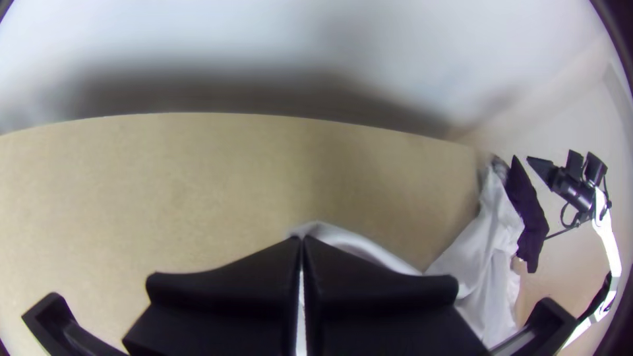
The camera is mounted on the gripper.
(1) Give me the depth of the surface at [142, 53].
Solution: around 248 mm
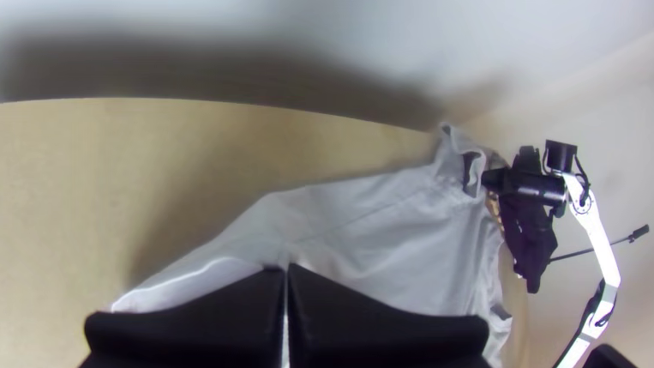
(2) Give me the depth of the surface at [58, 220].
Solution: around 130 mm
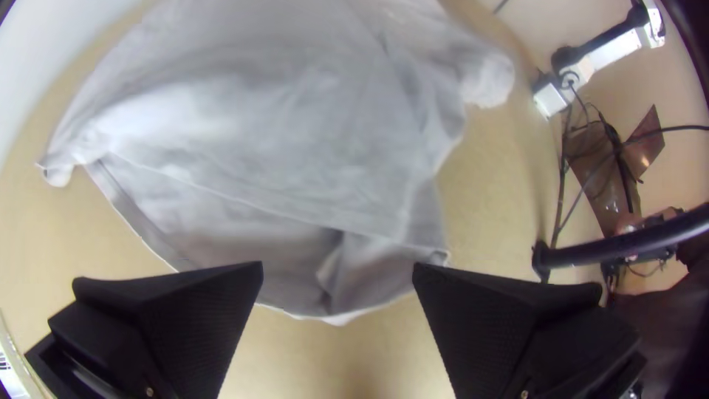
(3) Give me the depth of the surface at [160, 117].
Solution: around 200 mm
